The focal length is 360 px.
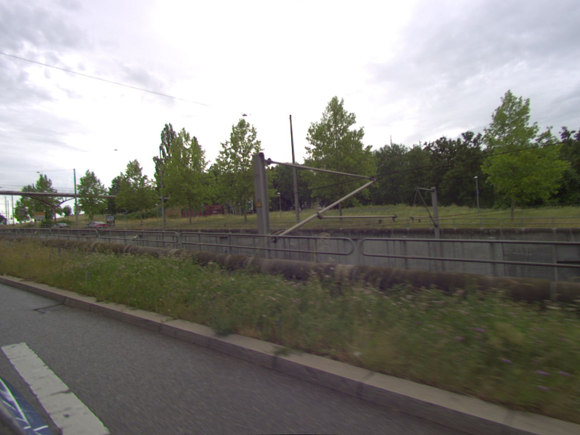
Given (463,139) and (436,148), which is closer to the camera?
(463,139)

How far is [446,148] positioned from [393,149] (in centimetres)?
1167

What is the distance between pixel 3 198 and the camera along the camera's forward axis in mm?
76632

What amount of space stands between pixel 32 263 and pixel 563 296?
1928 cm

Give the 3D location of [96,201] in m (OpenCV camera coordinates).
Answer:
(-39.86, -3.33, 75.74)

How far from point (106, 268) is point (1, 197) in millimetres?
87039

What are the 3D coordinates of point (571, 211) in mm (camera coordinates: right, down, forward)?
(25858, -548, 32588)

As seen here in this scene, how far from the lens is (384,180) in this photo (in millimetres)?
63916

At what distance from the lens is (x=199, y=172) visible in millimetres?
54820

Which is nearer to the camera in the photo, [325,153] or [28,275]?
[28,275]

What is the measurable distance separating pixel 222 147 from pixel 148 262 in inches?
1479

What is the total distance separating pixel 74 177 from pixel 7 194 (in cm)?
1544

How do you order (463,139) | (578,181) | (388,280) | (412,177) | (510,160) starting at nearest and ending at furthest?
(388,280) < (510,160) < (578,181) < (463,139) < (412,177)

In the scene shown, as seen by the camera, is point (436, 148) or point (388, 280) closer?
point (388, 280)

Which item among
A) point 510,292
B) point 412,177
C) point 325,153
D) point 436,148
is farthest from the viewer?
point 412,177

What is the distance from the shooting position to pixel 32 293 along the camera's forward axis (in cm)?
812

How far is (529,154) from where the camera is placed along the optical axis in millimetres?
24908

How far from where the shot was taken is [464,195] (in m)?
48.6

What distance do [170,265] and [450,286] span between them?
13.7m

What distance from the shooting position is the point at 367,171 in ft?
111

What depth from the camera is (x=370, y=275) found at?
755 inches

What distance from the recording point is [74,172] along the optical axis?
72961 millimetres

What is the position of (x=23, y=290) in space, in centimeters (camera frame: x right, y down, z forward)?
(-618, 165, 854)
